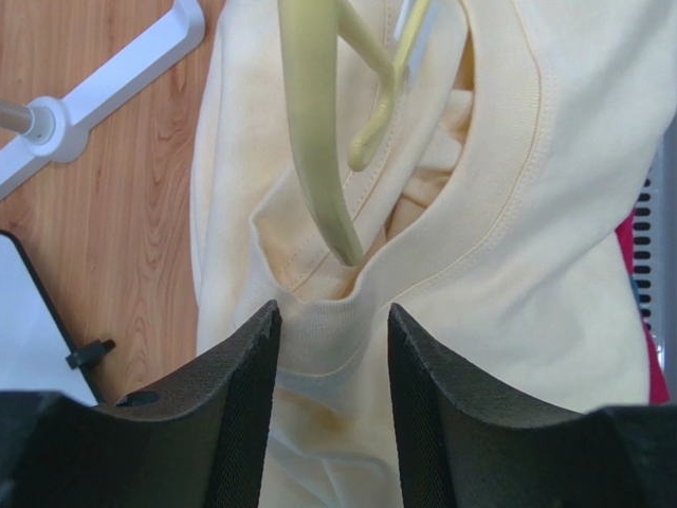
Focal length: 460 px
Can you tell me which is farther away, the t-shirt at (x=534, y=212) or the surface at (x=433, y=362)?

the t-shirt at (x=534, y=212)

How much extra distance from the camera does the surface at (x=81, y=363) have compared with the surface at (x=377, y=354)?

9.6 inches

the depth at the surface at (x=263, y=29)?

6.5 inches

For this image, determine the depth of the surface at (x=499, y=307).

6.8 inches

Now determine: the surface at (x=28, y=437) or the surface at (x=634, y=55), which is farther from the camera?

the surface at (x=634, y=55)

